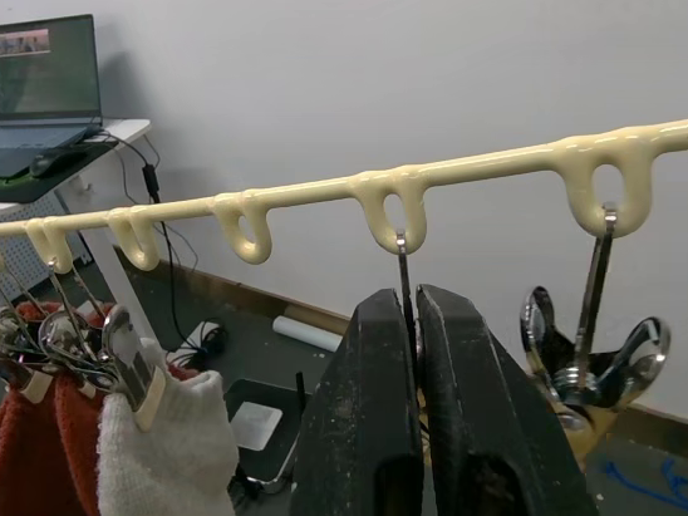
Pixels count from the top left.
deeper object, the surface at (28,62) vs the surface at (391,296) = the surface at (28,62)
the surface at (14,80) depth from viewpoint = 105.7 cm
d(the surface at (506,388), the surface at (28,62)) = 126.5 cm
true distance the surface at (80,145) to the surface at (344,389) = 103.9 cm
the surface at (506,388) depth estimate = 6.8 cm
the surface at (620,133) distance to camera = 9.8 cm
